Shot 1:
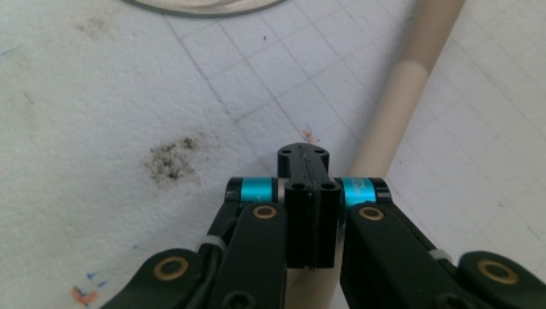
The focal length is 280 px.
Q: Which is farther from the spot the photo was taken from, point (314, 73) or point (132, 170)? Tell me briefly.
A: Point (314, 73).
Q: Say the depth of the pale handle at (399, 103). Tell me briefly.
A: I'd say 4.7 in.
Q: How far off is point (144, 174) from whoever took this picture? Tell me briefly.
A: 4.2 in or so.
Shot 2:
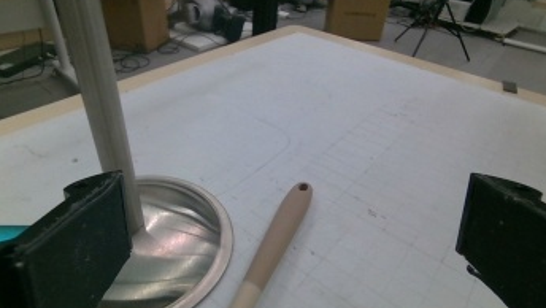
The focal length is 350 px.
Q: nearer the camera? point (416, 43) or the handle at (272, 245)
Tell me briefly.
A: It looks like the handle at (272, 245) is nearer.
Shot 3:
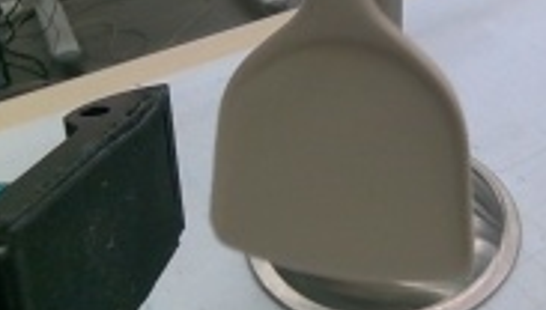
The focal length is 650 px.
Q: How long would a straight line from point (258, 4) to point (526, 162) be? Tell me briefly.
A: Close to 65.4 in.
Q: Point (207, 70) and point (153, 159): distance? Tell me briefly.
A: Roughly 16.4 in in a straight line.
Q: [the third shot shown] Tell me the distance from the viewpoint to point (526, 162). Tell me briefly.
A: 15.0 in from the camera.
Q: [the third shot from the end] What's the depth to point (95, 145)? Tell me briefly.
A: Maybe 4.3 in.
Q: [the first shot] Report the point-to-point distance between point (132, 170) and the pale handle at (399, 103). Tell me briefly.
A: approx 4.4 in
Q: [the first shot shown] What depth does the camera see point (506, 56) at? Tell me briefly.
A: Roughly 5.6 in from the viewpoint.
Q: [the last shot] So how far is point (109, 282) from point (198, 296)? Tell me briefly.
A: Looks like 10.2 in.
